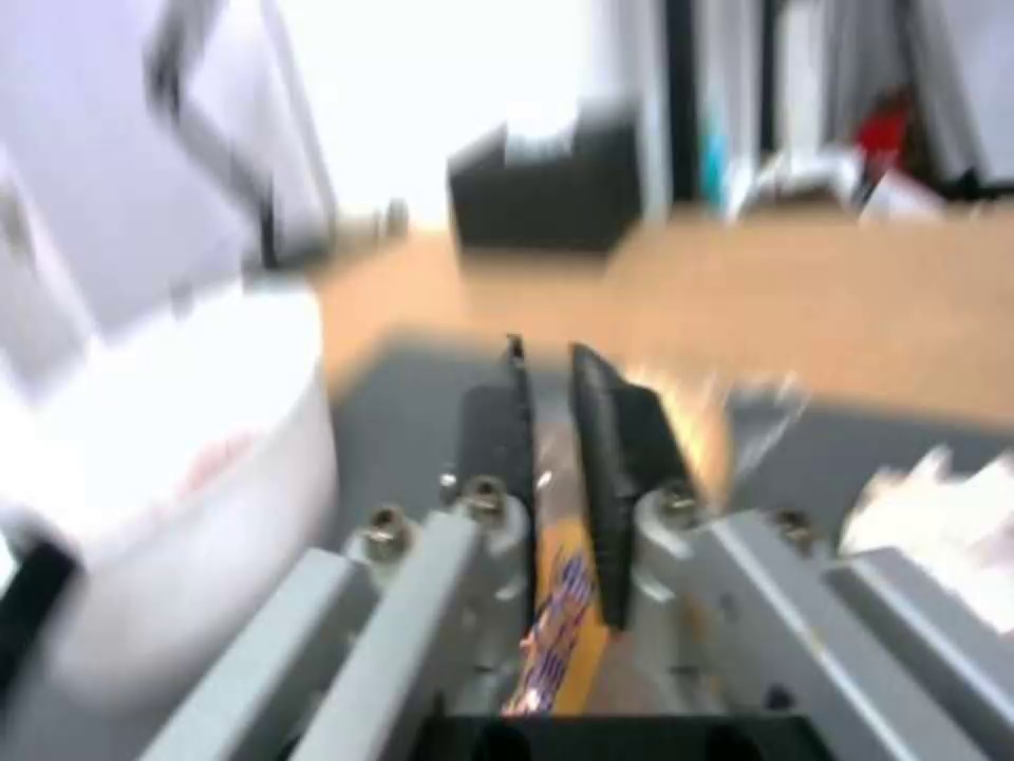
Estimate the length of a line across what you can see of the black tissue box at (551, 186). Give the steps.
True size ≈ 21.7 cm
Edge pixels: (451, 193), (639, 181)
Size in the image = √((639 - 451)² + (193 - 181)²) = 188 px
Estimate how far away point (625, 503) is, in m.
0.090
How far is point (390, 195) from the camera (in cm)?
88.3
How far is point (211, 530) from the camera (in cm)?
26.2
